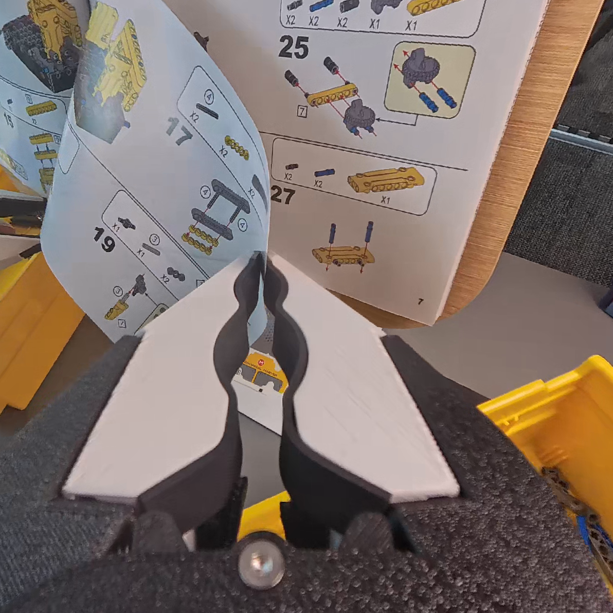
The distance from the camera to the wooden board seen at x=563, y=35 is 13.3 cm.
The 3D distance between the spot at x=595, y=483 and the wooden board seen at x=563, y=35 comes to 25.6 cm.
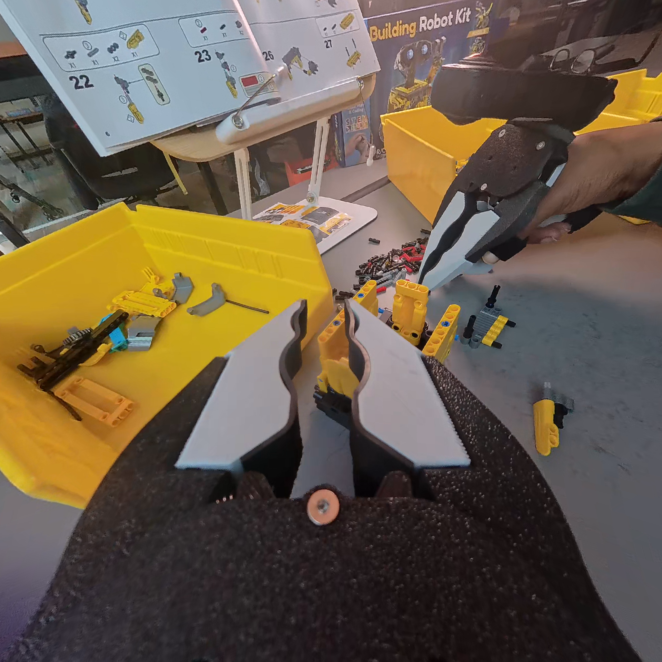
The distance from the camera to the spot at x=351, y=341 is 10.6 cm.
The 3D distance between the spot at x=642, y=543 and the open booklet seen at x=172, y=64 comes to 45.1 cm.
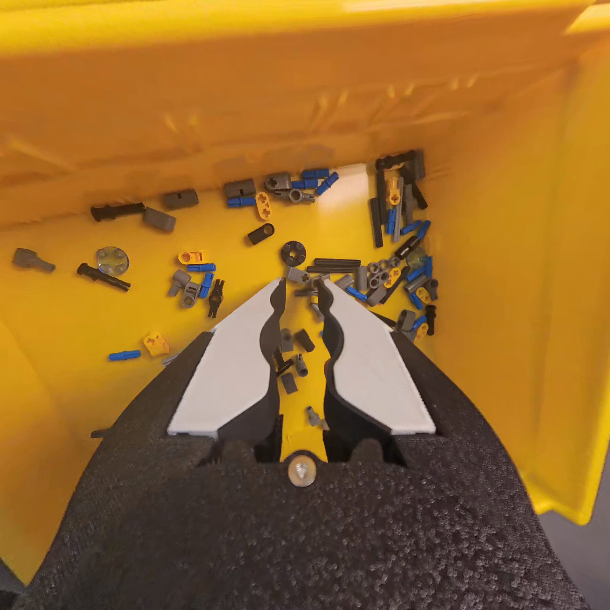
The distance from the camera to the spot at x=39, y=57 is 4.8 cm.
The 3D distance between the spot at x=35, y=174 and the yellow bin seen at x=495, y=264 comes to 20.4 cm.
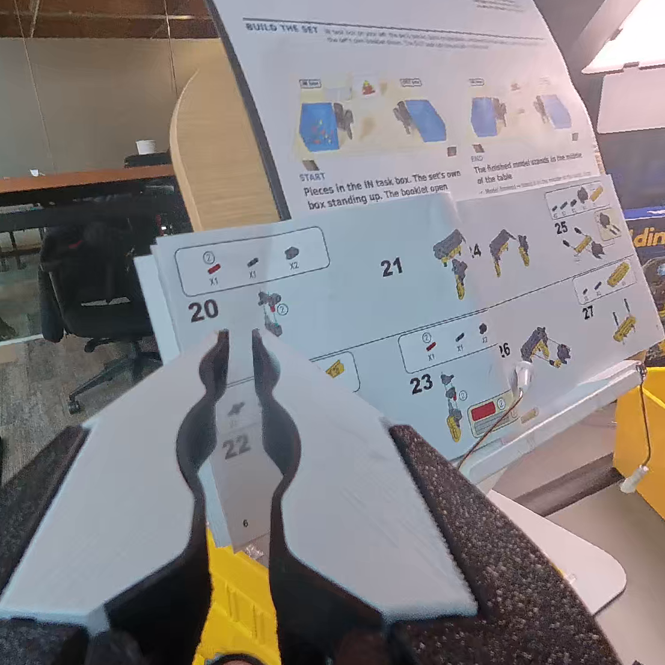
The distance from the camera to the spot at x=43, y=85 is 299.0 cm.
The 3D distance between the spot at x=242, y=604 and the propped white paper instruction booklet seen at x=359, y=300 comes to 19.2 cm.
